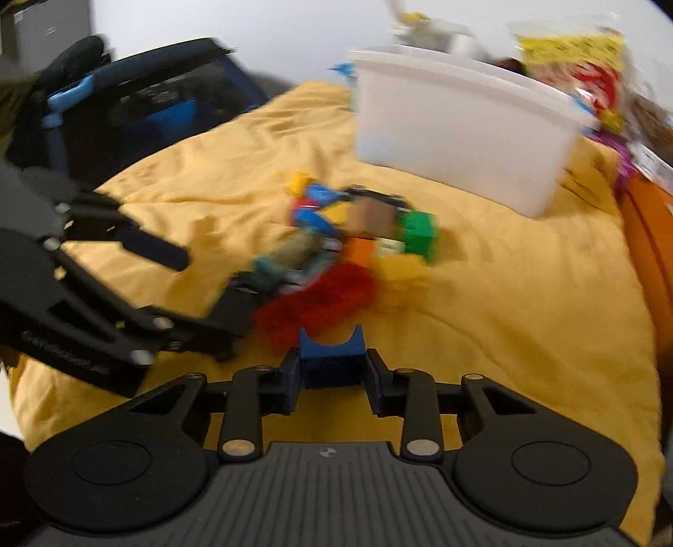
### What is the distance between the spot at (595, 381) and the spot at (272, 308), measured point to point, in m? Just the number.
0.229

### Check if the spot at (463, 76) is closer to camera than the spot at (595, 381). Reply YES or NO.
NO

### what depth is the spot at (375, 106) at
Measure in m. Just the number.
0.303

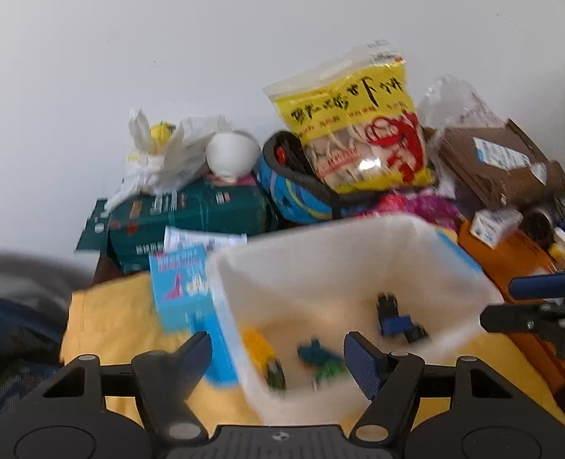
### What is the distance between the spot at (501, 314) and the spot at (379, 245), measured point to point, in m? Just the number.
0.247

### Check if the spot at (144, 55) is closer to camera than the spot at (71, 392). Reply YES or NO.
NO

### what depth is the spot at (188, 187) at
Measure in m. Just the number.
0.551

